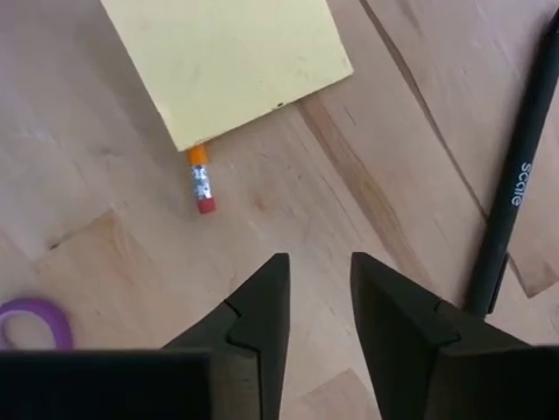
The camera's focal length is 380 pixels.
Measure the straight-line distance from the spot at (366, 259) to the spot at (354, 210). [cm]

About 6.0 centimeters

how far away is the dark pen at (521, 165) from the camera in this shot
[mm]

About 152 millimeters

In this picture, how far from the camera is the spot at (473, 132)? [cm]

About 15.6 centimeters

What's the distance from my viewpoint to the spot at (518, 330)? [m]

About 0.174 meters

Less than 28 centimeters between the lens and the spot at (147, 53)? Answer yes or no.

Yes

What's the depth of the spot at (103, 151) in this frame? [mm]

About 156 millimeters

